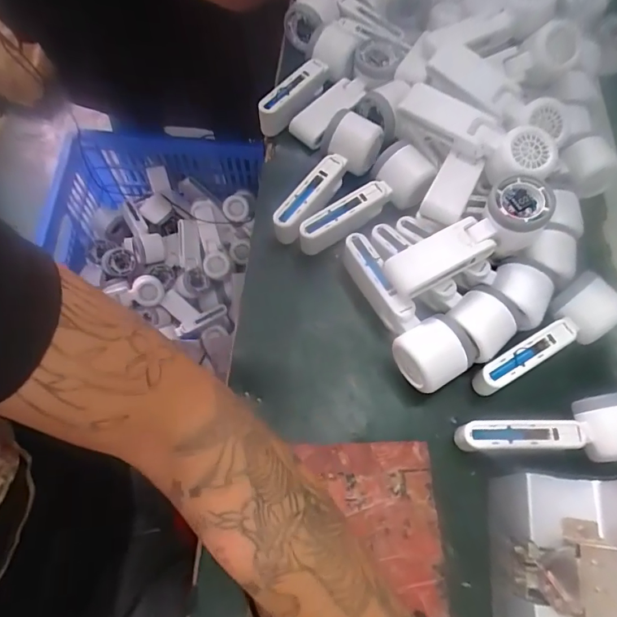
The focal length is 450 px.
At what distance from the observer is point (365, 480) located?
35.6 cm

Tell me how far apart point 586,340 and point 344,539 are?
30.4cm

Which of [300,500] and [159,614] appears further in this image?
[159,614]

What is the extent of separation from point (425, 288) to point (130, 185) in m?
0.766

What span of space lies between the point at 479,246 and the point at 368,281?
107mm

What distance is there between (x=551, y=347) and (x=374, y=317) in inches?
6.48

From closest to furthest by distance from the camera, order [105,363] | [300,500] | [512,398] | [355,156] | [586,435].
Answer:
[105,363], [300,500], [586,435], [512,398], [355,156]

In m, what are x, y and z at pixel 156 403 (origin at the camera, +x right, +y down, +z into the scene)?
(-0.083, 0.052, 0.255)

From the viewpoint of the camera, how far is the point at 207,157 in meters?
0.904

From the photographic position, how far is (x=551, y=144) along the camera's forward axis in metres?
0.421

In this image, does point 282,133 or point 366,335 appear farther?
point 282,133

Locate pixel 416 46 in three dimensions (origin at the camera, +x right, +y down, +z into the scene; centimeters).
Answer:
(12.7, -30.4, 51.6)

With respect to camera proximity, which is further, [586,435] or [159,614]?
[159,614]

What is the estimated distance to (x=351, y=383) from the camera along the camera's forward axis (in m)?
0.430

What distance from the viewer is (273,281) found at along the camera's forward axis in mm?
463

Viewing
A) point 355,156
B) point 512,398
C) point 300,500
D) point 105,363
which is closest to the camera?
point 105,363

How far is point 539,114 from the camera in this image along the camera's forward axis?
44.8cm

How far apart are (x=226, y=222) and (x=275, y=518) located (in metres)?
0.735

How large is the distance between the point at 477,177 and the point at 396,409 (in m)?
0.254

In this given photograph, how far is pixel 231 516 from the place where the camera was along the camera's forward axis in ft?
0.854

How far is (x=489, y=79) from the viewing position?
45.3 cm

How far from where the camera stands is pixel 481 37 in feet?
1.571

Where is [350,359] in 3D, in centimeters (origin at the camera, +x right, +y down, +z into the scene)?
(4.1, 5.0, 43.8)
